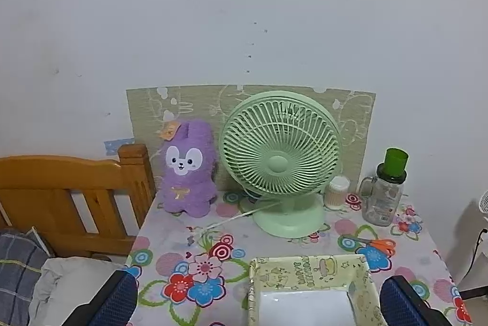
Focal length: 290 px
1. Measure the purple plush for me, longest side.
approximately 8.6 in
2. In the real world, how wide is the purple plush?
approximately 4.3 in
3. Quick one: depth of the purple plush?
approximately 25.9 in
